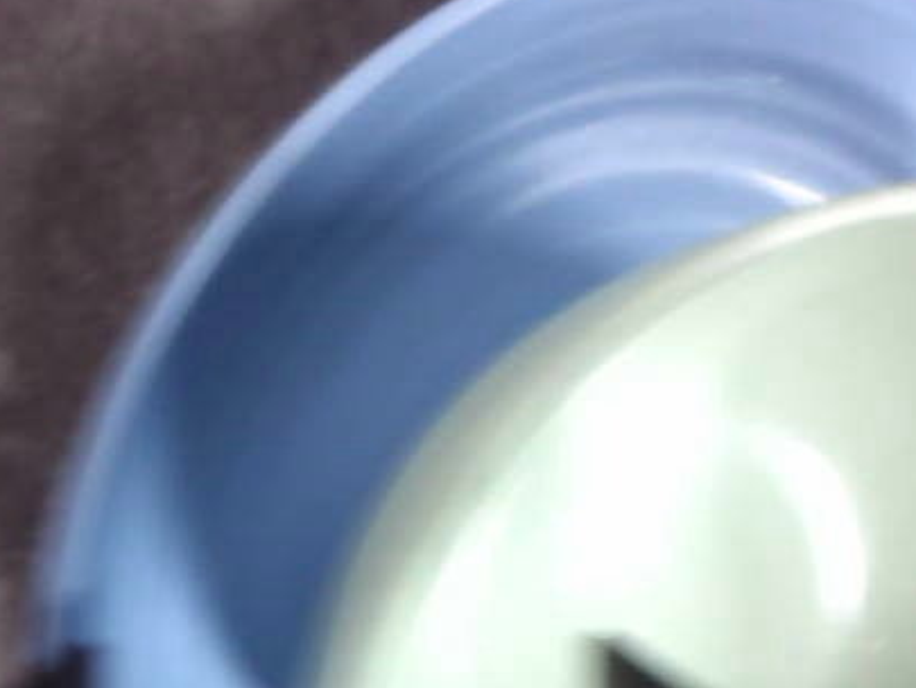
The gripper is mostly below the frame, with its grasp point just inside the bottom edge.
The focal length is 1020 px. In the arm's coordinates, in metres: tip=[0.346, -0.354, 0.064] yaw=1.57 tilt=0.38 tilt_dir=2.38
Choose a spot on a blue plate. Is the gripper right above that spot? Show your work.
Blue plate: pixel (666, 84)
Where the gripper would land: (357, 666)
Offset right in the image ≈ 0.055 m
Offset up in the image ≈ 0.076 m
Image right, in the arm's axes = (cos(yaw), sin(yaw)) = (cos(1.57), sin(1.57)) = (0.001, 1.000)
Image up, in the arm's axes = (-sin(yaw), cos(yaw)) = (-1.000, 0.001)
Move = offset right × image right + offset up × image up = 0.055 × (0.001, 1.000) + 0.076 × (-1.000, 0.001) = (-0.076, 0.055) m
New position = tip + move = (0.346, -0.354) + (-0.076, 0.055) = (0.270, -0.299) m
Length of the move = √((-0.076)² + 0.055²) = 0.094 m
Lined up (within 0.02 m)? 0.094 ≥ 0.02, so no
